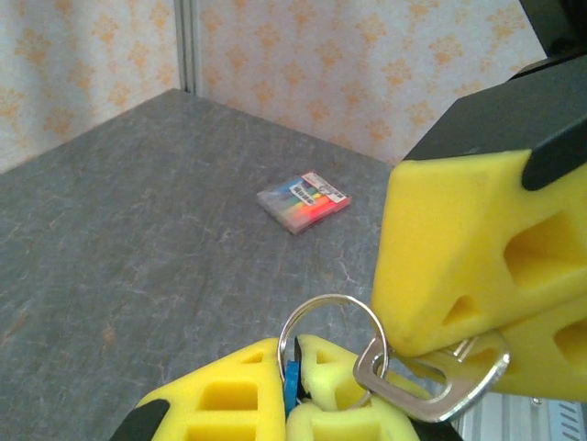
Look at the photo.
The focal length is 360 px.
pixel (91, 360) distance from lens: 0.38 meters
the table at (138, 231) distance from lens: 0.52 meters
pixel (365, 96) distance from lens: 0.75 meters
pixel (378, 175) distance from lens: 0.71 meters
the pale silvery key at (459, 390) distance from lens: 0.06 meters
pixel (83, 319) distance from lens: 0.41 meters
